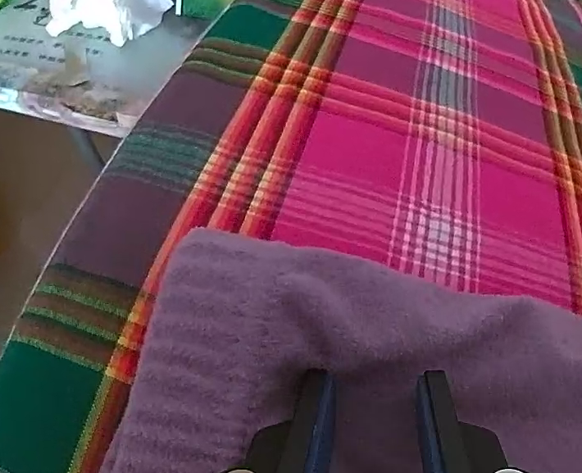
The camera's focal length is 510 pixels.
depth check: the spot at pixel 21,5 vs the spot at pixel 479,261, which is farther
the spot at pixel 21,5
depth check: the spot at pixel 284,334 vs the spot at pixel 192,130, which is farther
the spot at pixel 192,130
depth check: the spot at pixel 577,216 vs the spot at pixel 138,244, which is farther
the spot at pixel 577,216
Now find how far the spot at pixel 138,244 is from the spot at pixel 479,261. Answer in centimeters. A rough figure will do.
12 cm
